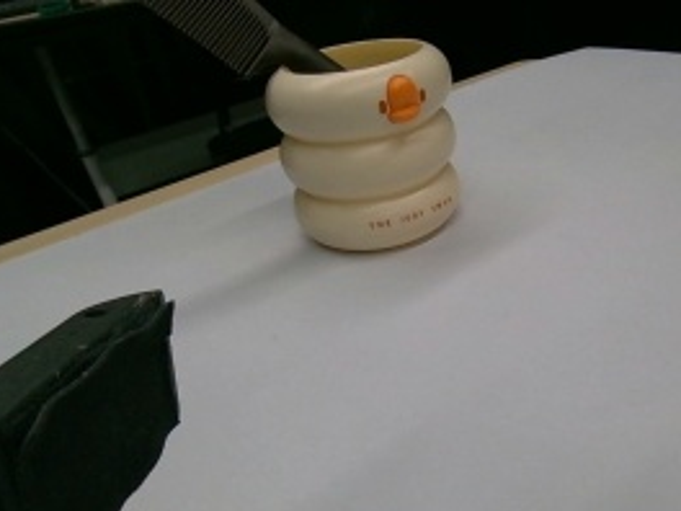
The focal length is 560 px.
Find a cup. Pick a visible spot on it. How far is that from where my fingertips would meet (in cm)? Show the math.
Where the fingertips would meet: at (458, 341), depth ≈ 11.2 cm
Cup: at (359, 117), depth ≈ 27.2 cm
Ahead = object depth - fingertip depth = 27.2 - 11.2 = 16.0 cm
Right of the fingertips ≈ -3.3 cm
Down from the fingertips ≈ -10.0 cm
Distance = sqrt(ahead^2 + right^2 + down^2) = sqrt(16.0^2 + (-3.3)^2 + (-10.0)^2) = 19.2 cm
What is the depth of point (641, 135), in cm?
43.2
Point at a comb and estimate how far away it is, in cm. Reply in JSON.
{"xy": [230, 27], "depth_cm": 27.6}
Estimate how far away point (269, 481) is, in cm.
19.5
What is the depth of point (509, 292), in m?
0.273
